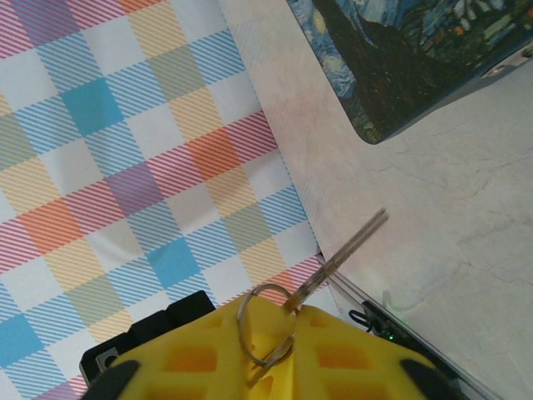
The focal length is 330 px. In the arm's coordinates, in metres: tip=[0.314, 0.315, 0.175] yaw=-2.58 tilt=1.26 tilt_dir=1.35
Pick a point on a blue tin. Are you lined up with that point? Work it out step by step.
Blue tin: at (400, 58)
Where the gripper would land, going straight down: right of the picture
Offset right in the picture ≈ -0.063 m
Offset up in the picture ≈ 0.004 m
Picture right, in the arm's axes = (cos(yaw), sin(yaw)) = (cos(-2.58), sin(-2.58)) = (-0.846, -0.533)
Picture up, in the arm's axes = (-sin(yaw), cos(yaw)) = (0.533, -0.846)
Move = offset right × picture right + offset up × picture up = -0.063 × (-0.846, -0.533) + 0.004 × (0.533, -0.846) = (0.055, 0.030) m
New position = tip + move = (0.314, 0.315) + (0.055, 0.030) = (0.369, 0.345) m
Distance to move = √(0.055² + 0.030²) = 0.063 m
Lined up (within 0.02 m)? 0.063 ≥ 0.02, so no
